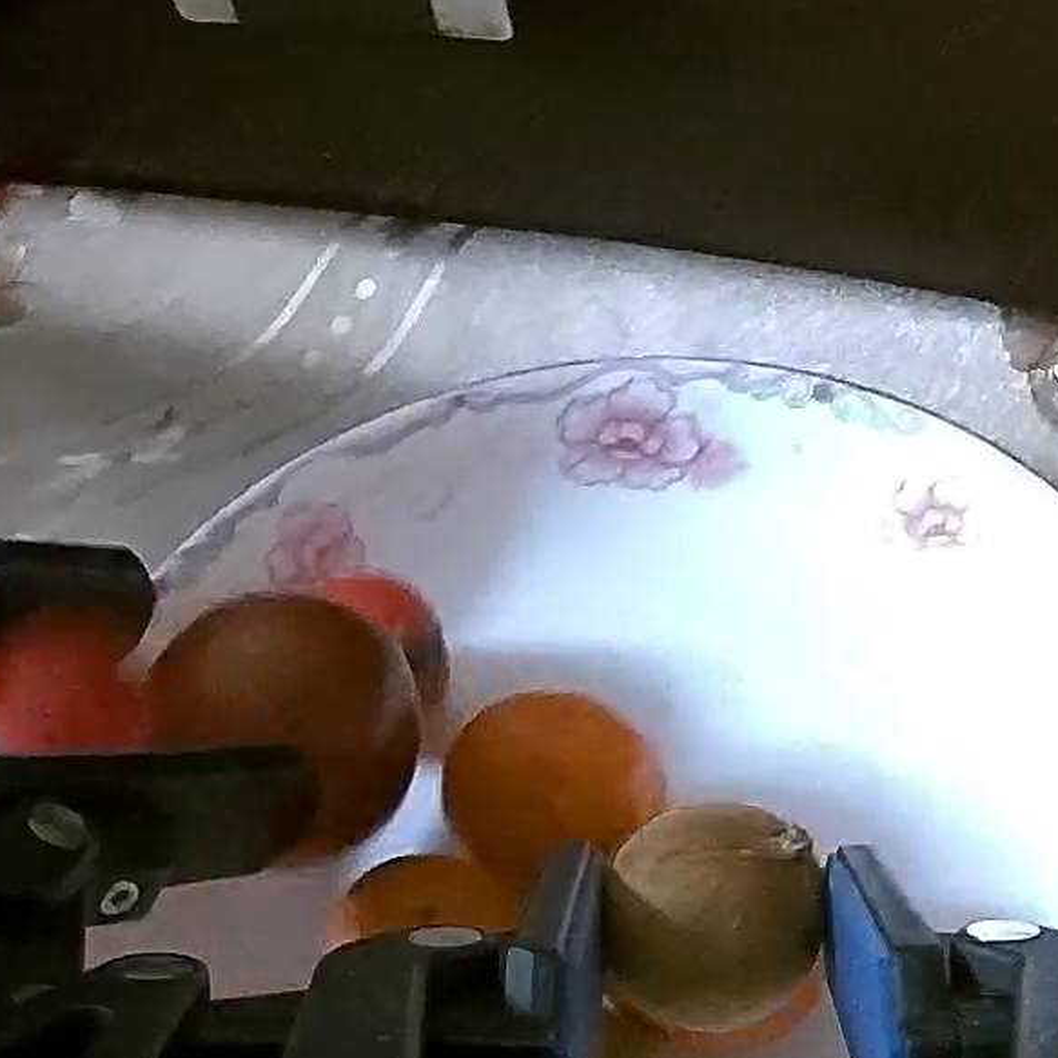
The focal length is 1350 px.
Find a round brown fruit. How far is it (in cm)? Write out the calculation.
Location: (274, 666)
Endpoints: (189, 626), (404, 791)
Span in the image = √((404 - 189)² + (791 - 626)²) = 271 px
Real span ≈ 3.8 cm
Depth = focal length × real span / span in the image = 1350 × 3.8 / 271 = 18.9 cm
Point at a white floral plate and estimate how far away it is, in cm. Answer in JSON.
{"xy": [850, 626], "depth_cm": 23.9}
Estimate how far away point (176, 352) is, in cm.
31.5
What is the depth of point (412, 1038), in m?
0.08
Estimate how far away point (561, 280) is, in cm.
31.0
